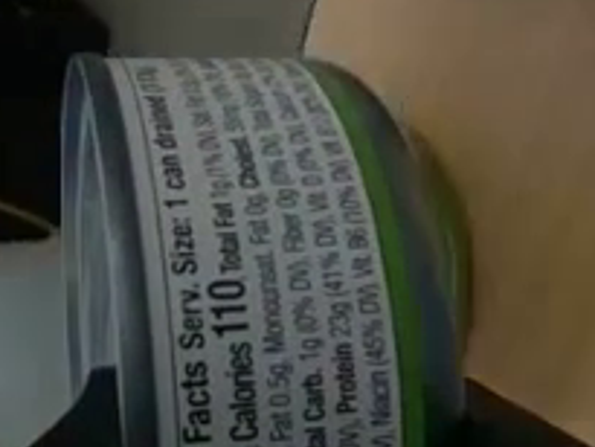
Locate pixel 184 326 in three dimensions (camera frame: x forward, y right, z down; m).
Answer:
(0.083, -0.010, 0.009)

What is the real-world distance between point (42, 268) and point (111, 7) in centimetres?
68.8

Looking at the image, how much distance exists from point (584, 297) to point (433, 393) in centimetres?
10.0

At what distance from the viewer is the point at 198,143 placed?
3.65 inches

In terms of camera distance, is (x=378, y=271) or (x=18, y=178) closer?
(x=378, y=271)

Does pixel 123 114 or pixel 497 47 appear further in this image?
pixel 497 47

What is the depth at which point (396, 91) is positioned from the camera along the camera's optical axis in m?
0.215

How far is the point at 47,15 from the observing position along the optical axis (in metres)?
2.116

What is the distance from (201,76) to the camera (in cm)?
10.3

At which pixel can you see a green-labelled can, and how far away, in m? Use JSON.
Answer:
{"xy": [268, 393], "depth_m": 0.084}

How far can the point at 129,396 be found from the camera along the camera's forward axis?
3.20 inches

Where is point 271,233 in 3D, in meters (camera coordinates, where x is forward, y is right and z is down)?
(0.088, -0.003, 0.001)

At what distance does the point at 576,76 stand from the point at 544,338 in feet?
0.165

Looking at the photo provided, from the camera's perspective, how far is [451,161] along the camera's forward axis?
204 mm

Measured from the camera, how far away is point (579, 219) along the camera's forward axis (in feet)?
0.596

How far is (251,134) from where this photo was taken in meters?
0.095

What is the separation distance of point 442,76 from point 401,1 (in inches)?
0.84

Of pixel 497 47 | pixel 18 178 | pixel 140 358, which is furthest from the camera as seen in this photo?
pixel 18 178
